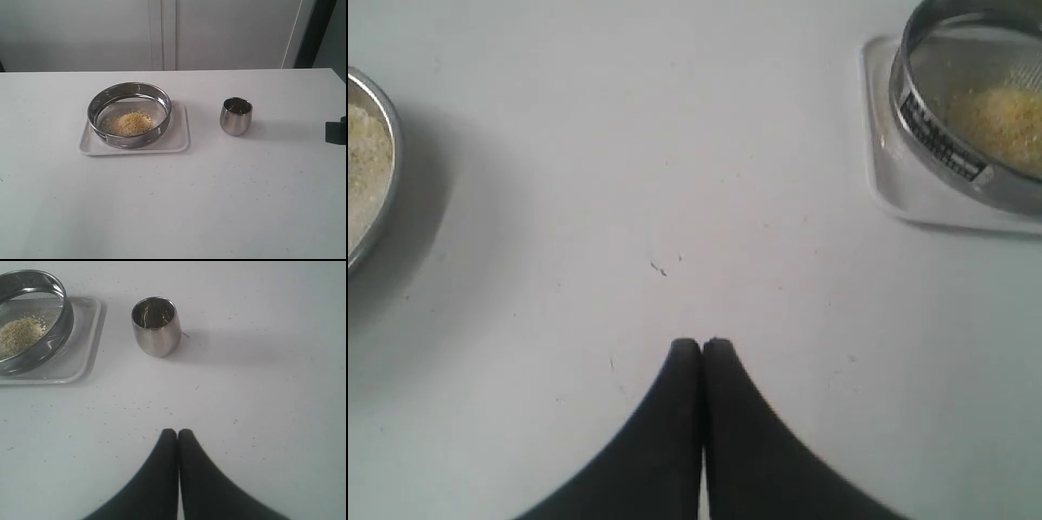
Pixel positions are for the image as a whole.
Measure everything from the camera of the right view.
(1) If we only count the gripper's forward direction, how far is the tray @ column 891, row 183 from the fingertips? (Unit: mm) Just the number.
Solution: 289
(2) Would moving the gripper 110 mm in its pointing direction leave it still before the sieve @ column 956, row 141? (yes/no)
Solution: yes
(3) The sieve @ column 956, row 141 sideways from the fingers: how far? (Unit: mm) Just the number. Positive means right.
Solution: 177
